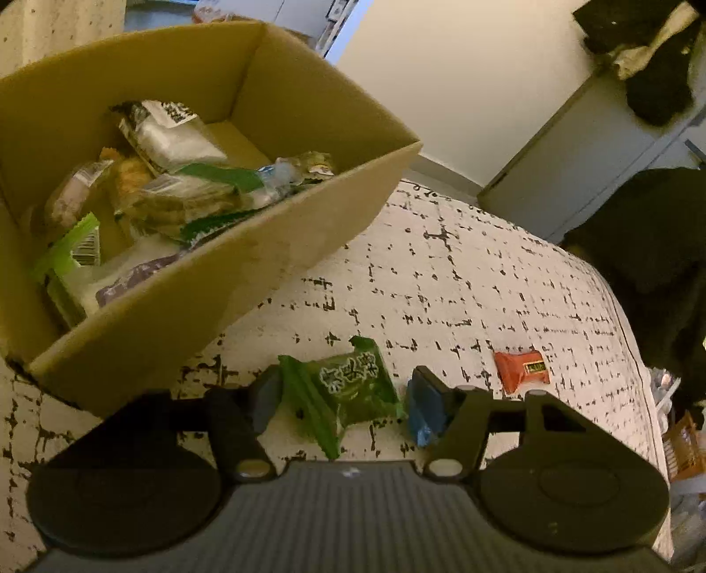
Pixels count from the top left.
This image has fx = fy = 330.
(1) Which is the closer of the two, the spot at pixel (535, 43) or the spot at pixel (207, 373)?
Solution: the spot at pixel (207, 373)
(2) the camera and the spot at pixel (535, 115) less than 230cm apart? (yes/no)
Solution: yes
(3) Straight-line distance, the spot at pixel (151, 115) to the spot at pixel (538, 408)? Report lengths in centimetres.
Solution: approx. 21.6cm
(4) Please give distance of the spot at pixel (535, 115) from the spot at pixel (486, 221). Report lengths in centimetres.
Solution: approx. 119.6cm
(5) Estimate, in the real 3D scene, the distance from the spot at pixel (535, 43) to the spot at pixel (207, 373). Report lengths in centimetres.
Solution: approx. 138.7cm
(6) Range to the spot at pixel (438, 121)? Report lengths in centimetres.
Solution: approx. 112.9cm
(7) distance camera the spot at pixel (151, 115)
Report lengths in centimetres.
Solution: approx. 13.5cm
